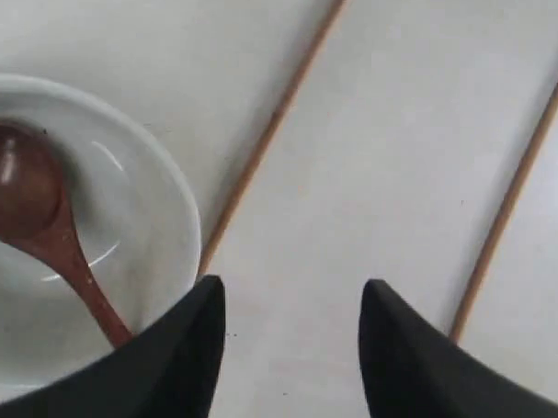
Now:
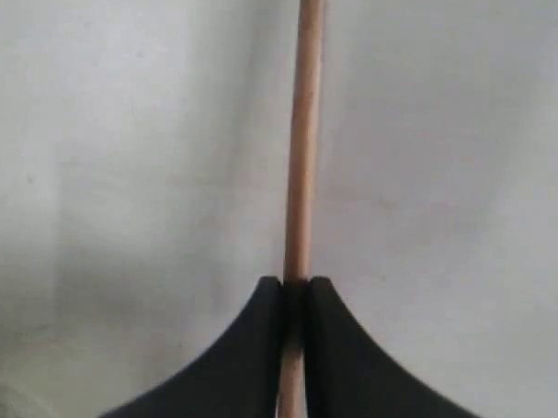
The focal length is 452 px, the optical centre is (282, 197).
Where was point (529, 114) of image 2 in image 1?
[429, 68]
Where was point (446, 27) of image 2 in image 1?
[405, 12]
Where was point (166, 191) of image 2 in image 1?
[251, 55]
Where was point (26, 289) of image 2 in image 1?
[150, 92]
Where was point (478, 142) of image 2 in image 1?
[405, 75]
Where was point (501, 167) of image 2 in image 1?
[412, 92]
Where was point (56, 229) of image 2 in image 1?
[183, 59]
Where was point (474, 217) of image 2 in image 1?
[394, 116]
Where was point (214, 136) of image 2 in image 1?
[285, 32]
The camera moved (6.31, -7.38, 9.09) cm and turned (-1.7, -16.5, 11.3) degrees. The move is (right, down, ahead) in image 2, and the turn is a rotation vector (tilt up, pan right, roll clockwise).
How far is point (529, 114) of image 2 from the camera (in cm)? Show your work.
Same point in image 1: (429, 68)
Lens distortion: small
With the camera's turn undone = (429, 68) rotated by (1.7, 16.5, -11.3) degrees = (558, -11)
Disparity in y = -11 - 114 = -125 px
Pixels from centre = -11 - 197 = -208 px
Depth = (focal length × move down - pixels from centre × move ahead) / disparity = (452 × (-7.38) - (-208) × 9.09) / (-125) = (-3335.76 - (-1890.72)) / (-125) = -1445.04 / (-125) = 11.6 cm
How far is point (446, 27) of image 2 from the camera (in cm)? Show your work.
Same point in image 1: (405, 12)
Lens distortion: small
With the camera's turn undone = (405, 12) rotated by (1.7, 16.5, -11.3) degrees = (515, -65)
Disparity in y = -65 - 27 = -92 px
Pixels from centre = -65 - 197 = -262 px
Depth = (focal length × move down - pixels from centre × move ahead) / disparity = (452 × (-7.38) - (-262) × 9.09) / (-92) = (-3335.76 - (-2381.58)) / (-92) = -954.18 / (-92) = 10.4 cm
